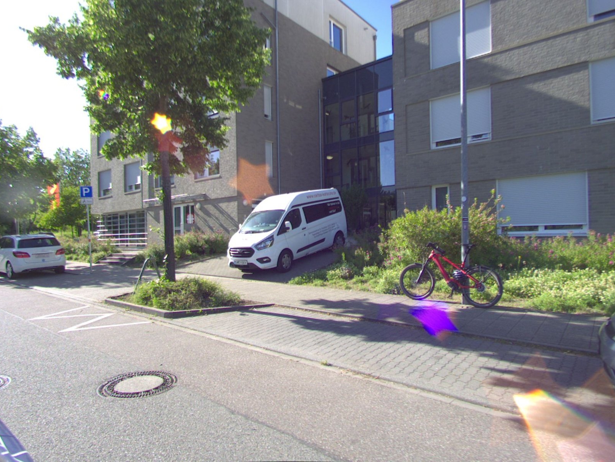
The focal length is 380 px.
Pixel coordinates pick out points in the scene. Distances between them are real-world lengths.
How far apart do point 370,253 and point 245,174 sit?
8809 mm

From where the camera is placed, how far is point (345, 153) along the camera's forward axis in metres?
25.5

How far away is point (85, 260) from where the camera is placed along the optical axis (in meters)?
19.1

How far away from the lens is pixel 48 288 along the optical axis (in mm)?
10982

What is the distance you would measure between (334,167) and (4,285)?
57.9ft

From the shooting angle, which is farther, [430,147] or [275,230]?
[430,147]

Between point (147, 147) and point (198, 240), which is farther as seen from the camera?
point (198, 240)

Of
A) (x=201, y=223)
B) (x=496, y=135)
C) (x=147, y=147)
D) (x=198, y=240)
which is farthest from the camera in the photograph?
(x=201, y=223)

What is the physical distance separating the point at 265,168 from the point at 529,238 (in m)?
12.3

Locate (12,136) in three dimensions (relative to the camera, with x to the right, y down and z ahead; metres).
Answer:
(-13.10, -4.09, 16.52)

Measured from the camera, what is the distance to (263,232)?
1167 cm

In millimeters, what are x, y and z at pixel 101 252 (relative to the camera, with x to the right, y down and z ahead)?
(-10266, 1056, 18679)

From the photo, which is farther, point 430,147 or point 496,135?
point 430,147

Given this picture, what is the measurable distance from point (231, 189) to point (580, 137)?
519 inches

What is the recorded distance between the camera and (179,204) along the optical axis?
814 inches

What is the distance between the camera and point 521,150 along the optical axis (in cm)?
1239

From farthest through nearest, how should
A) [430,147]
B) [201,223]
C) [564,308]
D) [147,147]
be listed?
[201,223]
[430,147]
[147,147]
[564,308]

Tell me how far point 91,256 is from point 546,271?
750 inches

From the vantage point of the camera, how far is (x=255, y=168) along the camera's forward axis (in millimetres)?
18758

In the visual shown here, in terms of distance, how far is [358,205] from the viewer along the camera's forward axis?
18594 mm

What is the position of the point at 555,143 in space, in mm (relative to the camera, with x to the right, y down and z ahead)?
(7429, -2544, 11823)

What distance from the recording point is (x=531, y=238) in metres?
12.2

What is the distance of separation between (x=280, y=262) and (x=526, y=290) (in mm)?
6371
